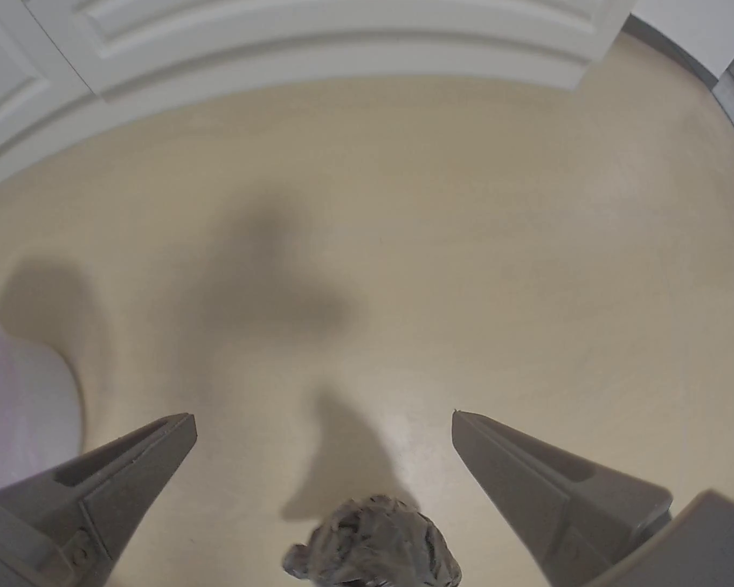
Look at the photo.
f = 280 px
**How far does the camera sit from the spot at pixel (544, 371)? Round it.**
approx. 26 cm

**How far into the scene is the spot at pixel (286, 214), counting from the camera? Round it.**
approx. 28 cm

**Depth estimate for the spot at pixel (380, 318), please. Round it.**
approx. 26 cm

**What's the depth to the spot at pixel (398, 358)? Round it.**
approx. 25 cm

**If you measured straight from the spot at pixel (412, 318) to the spot at pixel (544, 371) with a ruler, what would you get? Round it.**
approx. 15 cm

**Kindly provide the distance between the spot at pixel (264, 209) and the spot at pixel (398, 358). Round it.**
approx. 20 cm

**Length of the straight line joining the spot at pixel (260, 276) and the spot at pixel (286, 214)? Round it.**
approx. 7 cm

**Find the depth of the spot at pixel (264, 209). Round it.**
approx. 28 cm

